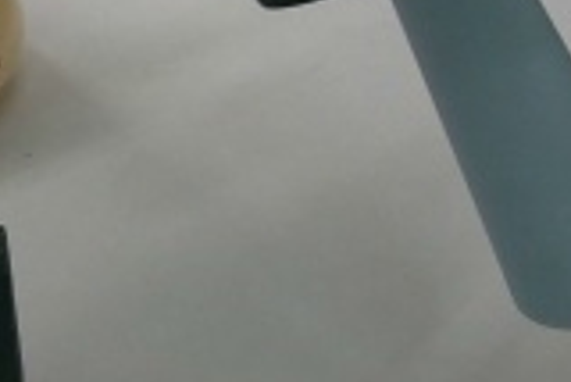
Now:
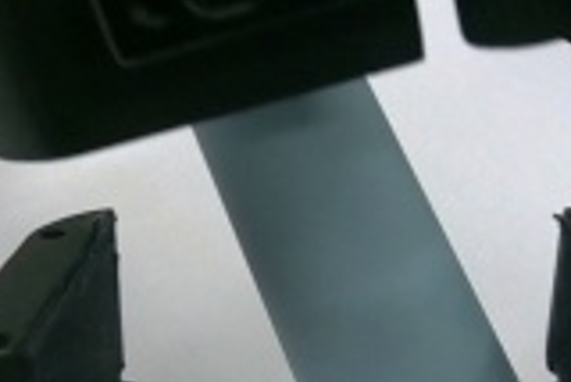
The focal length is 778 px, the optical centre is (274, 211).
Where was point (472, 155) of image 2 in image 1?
hidden
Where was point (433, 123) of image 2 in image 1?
hidden
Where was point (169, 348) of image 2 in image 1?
[287, 251]
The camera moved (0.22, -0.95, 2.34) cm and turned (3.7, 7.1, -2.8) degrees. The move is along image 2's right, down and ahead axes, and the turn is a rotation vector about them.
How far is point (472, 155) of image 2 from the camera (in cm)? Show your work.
Same point in image 1: hidden, so can't triangulate
Depth by eye ≈ 31.5 cm
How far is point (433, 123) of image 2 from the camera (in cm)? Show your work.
Same point in image 1: hidden, so can't triangulate
Depth by eye ≈ 32.7 cm
